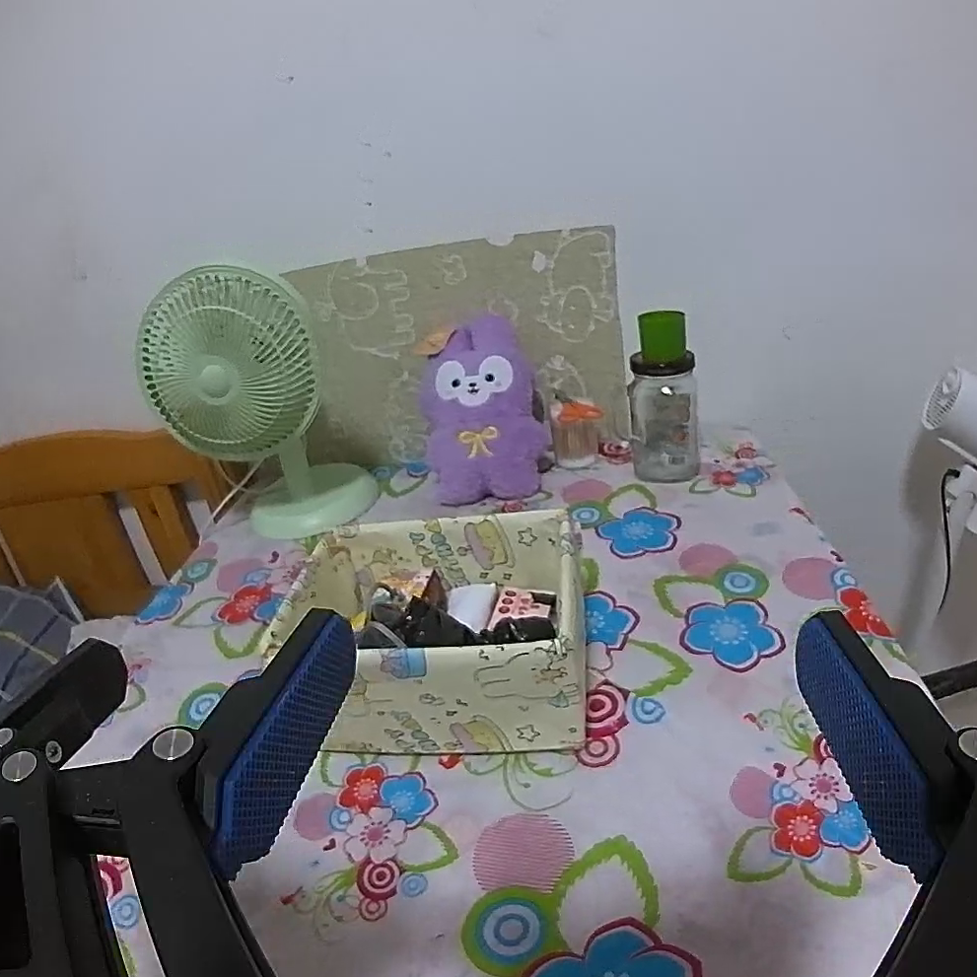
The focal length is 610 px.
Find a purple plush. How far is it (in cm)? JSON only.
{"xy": [488, 441], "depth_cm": 68.0}
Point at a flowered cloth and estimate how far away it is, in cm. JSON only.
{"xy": [674, 886], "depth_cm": 26.3}
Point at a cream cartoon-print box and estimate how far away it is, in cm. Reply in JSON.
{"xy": [471, 699], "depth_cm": 33.7}
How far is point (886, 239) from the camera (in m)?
0.729
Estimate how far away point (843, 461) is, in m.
0.863
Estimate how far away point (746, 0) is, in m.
0.595
